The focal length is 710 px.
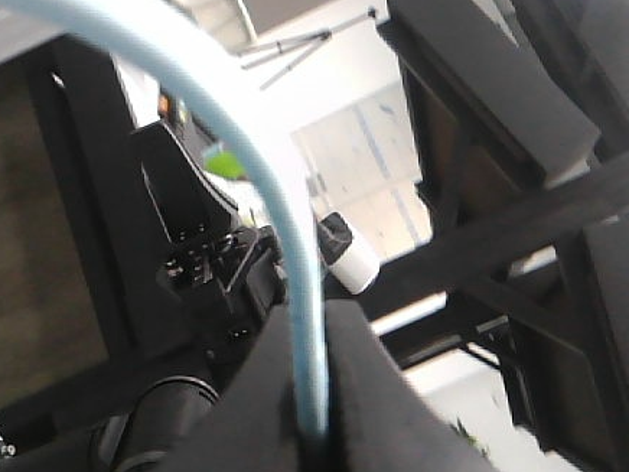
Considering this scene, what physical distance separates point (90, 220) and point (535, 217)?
0.722 m

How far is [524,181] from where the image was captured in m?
1.059

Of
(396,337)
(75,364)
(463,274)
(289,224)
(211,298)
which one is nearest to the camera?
(289,224)

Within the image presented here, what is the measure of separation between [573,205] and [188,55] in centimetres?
102.2

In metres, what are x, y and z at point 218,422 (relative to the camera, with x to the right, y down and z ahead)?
(-0.011, 0.021, 0.082)

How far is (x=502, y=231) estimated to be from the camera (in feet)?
3.470

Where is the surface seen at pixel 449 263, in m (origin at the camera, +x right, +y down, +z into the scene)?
(0.200, 0.040, 1.064)

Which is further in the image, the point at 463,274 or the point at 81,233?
the point at 81,233

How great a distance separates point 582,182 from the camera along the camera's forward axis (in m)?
1.032

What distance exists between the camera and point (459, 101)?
111.6 centimetres

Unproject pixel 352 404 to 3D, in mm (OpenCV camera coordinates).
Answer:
(5, 20, 87)

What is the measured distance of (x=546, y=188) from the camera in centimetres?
105.4

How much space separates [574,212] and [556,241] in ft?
0.165

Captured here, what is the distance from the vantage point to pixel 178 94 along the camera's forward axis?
0.073m

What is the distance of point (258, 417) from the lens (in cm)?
8.3

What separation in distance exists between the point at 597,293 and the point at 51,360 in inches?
33.90

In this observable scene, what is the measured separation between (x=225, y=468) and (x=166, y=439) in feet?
1.066

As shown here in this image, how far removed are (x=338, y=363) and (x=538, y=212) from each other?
1008 mm

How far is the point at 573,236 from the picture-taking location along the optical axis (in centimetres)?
100.2

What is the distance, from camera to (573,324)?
101.7 cm

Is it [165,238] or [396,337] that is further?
[396,337]

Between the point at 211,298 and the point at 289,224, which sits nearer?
the point at 289,224

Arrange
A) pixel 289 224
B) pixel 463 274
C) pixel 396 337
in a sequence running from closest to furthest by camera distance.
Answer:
pixel 289 224, pixel 463 274, pixel 396 337
